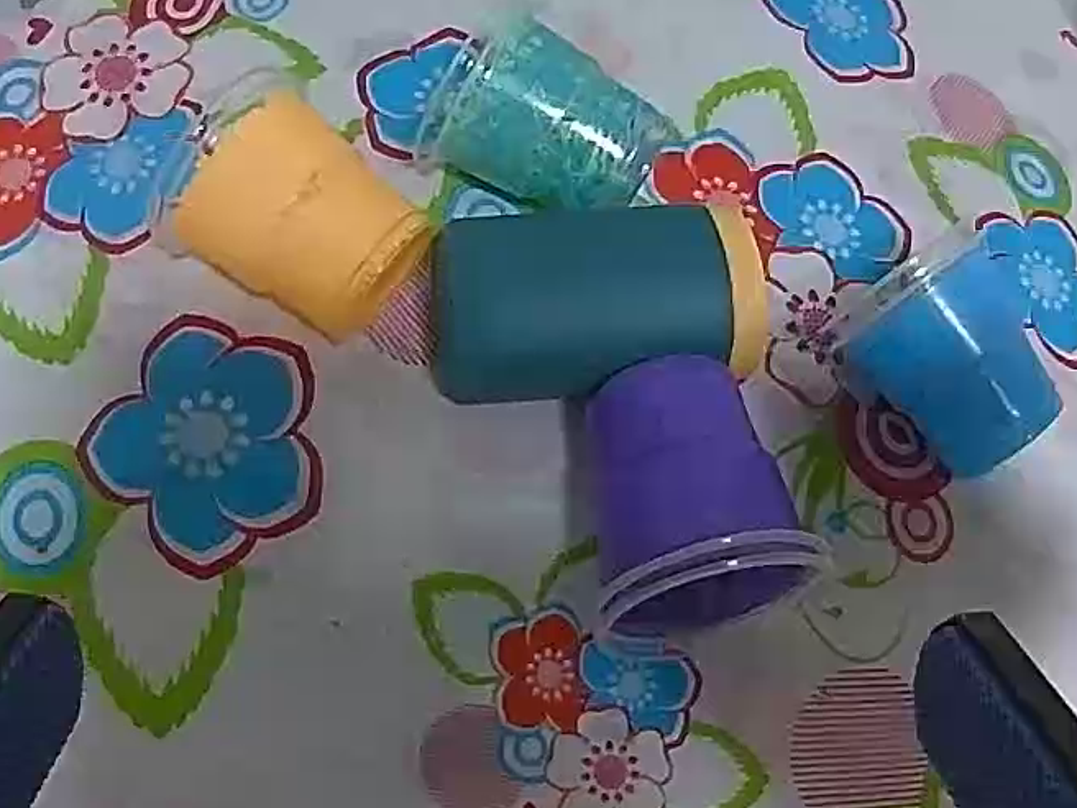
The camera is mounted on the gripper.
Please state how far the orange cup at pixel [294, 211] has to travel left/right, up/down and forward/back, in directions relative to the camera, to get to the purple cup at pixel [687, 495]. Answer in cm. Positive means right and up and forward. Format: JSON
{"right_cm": 12, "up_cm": -9, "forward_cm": -4}
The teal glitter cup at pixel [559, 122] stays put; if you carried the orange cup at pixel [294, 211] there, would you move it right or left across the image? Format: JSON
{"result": "right"}
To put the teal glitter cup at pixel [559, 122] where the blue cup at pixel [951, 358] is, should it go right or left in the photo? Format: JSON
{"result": "right"}
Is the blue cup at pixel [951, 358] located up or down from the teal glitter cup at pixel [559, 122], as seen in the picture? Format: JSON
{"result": "down"}
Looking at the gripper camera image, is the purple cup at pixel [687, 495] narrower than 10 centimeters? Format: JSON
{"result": true}
